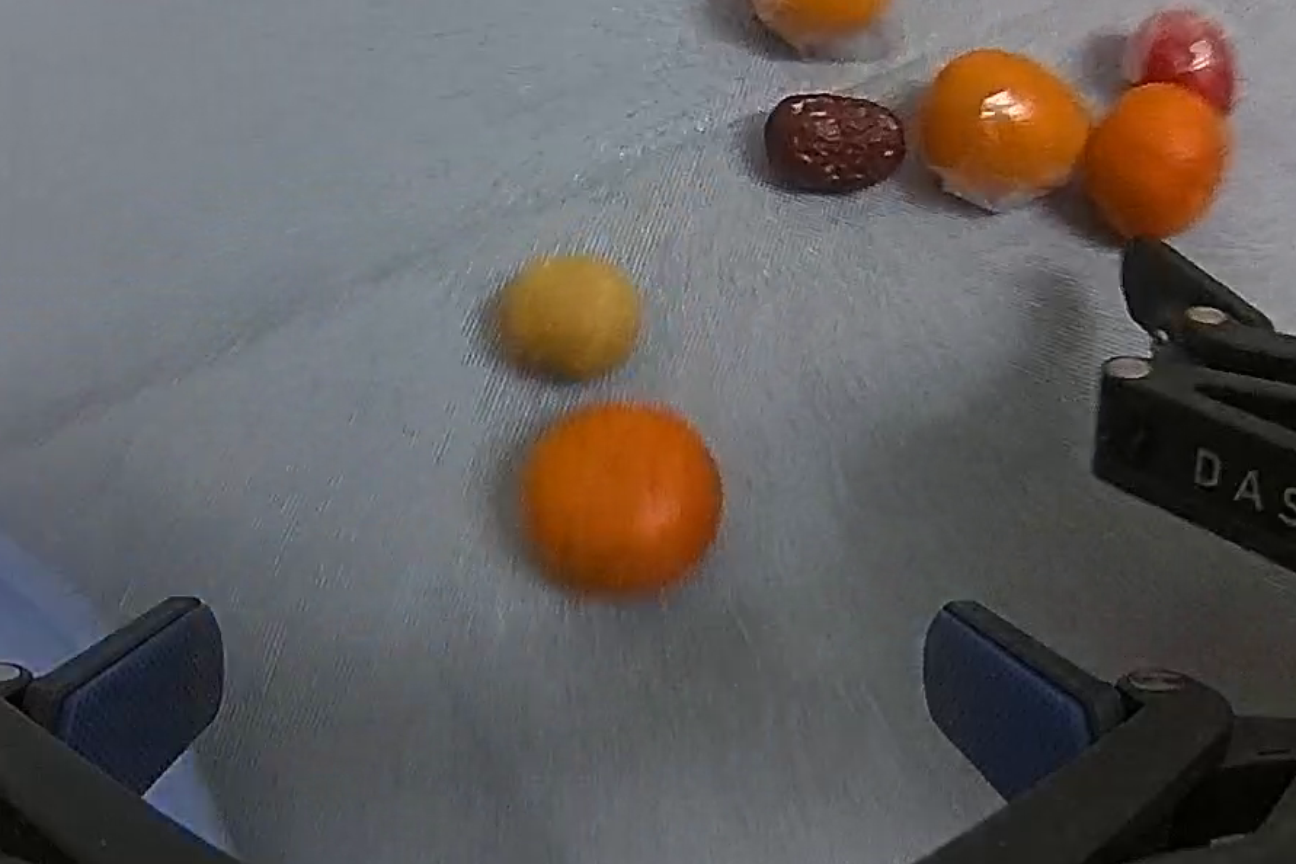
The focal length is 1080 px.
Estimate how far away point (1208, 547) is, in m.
0.20
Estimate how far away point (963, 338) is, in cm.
22.7
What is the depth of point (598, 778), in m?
0.20
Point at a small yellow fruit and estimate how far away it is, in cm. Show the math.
Location: (568, 313)
Edge pixels: (498, 317), (640, 317)
Span in pixels = 640 - 498 = 142 px
Real span: about 3.0 cm
Distance = focal length * real span / span in pixels = 1080 * 3.0 / 142 = 22.8 cm
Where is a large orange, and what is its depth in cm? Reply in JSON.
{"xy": [1004, 128], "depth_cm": 22.2}
